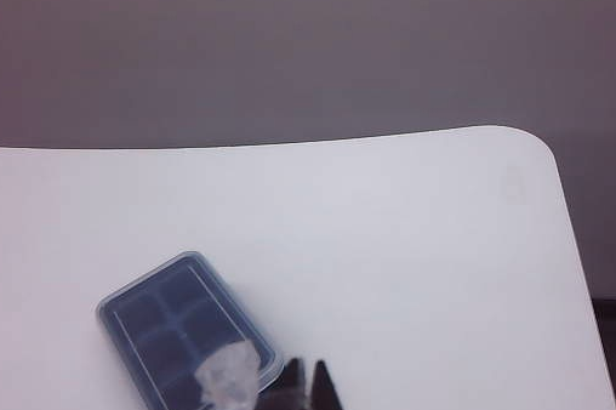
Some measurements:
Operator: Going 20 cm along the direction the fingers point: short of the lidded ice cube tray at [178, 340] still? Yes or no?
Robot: No
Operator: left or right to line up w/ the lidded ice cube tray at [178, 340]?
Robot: From what I can see, left.
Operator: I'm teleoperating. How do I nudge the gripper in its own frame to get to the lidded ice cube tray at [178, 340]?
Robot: It's 9.1 cm to the left, 16.1 cm down and 13.9 cm forward.
